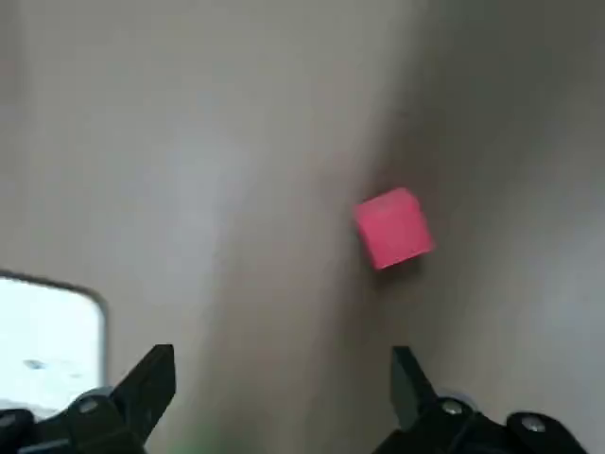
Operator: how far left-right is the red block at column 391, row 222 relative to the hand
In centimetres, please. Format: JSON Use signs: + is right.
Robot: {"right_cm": 9.2}
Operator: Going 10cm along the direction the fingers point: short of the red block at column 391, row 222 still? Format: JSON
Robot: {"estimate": true}
